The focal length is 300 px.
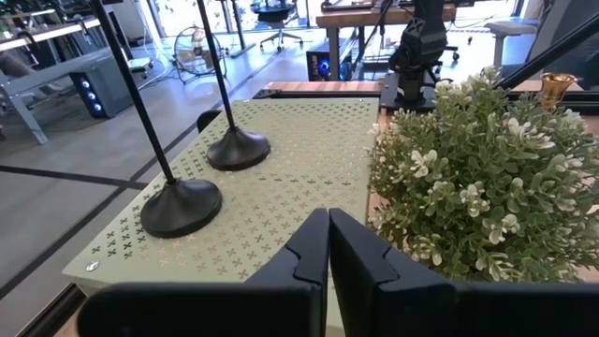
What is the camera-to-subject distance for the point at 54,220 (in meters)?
1.940

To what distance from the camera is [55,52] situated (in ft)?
10.242

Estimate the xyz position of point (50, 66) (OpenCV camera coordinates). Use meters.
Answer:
(-2.540, -1.058, 3.030)

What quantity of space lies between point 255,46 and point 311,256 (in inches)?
207.78

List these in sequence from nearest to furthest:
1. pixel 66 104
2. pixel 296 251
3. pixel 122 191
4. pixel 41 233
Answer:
pixel 296 251 → pixel 41 233 → pixel 122 191 → pixel 66 104

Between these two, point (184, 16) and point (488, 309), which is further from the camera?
point (184, 16)

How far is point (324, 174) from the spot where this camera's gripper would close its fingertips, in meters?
0.199

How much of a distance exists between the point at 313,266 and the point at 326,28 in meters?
1.917

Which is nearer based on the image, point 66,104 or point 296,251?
point 296,251

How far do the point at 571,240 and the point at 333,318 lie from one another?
0.531ft

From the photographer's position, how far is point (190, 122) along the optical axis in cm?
293.3

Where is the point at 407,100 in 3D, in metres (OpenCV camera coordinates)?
(0.233, -0.156, 0.663)

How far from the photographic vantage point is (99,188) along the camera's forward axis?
2.194 metres

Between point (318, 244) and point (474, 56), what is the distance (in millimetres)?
4003

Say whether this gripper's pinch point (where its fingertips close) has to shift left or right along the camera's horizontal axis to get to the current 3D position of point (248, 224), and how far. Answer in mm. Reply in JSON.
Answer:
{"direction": "left", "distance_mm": 55}

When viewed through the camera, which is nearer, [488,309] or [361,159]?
[488,309]

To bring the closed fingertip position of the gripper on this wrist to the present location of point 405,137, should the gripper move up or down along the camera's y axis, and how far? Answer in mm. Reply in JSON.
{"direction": "up", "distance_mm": 47}

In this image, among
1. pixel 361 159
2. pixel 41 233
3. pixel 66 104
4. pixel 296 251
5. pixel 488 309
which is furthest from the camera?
pixel 66 104

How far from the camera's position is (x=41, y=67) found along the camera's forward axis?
9.958ft

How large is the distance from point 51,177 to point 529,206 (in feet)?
10.091

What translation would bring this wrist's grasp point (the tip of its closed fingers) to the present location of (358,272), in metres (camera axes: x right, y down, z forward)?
(0.003, 0.004, -0.041)

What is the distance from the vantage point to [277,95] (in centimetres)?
80.7

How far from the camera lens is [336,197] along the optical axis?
0.275m

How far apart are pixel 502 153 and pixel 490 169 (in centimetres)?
1.2

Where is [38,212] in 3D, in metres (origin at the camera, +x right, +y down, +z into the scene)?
(-1.785, 0.275, 2.038)

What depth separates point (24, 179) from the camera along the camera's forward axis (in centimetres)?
241.7

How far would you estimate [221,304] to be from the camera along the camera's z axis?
3.5 cm
